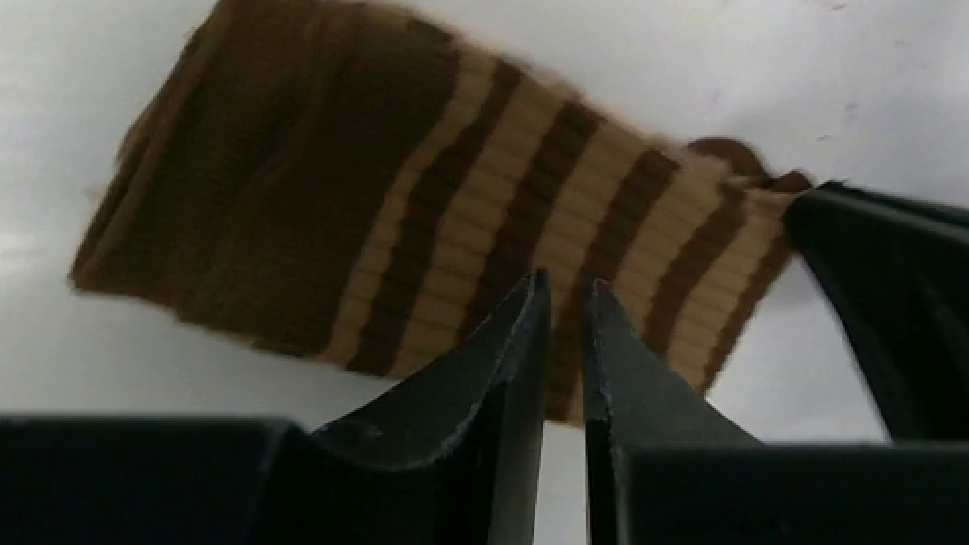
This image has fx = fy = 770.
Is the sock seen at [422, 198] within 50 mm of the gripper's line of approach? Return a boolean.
True

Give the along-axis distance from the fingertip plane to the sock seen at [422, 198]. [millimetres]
25

